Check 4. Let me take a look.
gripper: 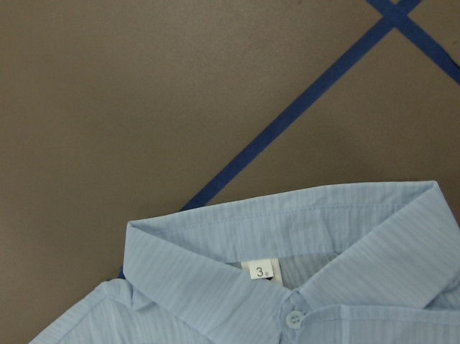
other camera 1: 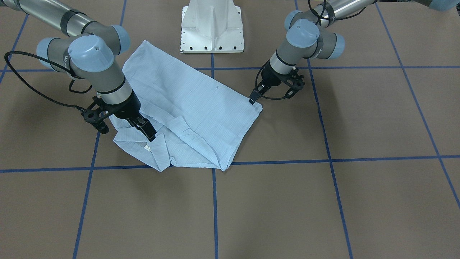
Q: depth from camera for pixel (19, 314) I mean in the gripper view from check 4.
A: 0.258 m
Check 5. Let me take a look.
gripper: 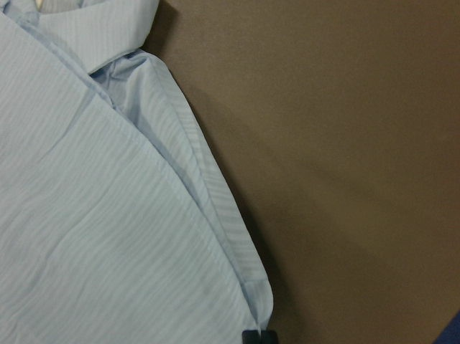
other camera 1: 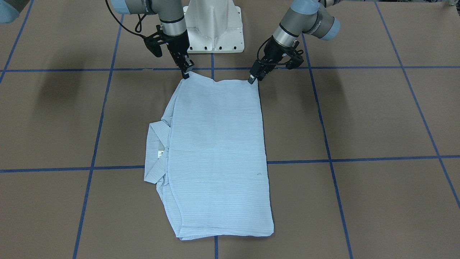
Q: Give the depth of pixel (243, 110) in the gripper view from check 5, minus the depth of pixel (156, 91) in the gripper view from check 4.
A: -0.043 m
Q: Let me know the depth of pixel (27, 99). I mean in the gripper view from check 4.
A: 0.270 m
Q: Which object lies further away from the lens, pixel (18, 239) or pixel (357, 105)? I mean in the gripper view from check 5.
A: Pixel (18, 239)
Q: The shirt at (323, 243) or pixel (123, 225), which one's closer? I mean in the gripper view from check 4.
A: The shirt at (323, 243)
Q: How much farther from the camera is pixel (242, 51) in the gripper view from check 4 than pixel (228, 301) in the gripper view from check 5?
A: 0.050 m
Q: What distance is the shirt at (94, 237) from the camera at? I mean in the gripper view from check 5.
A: 0.219 m
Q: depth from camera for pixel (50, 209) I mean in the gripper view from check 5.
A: 0.230 m
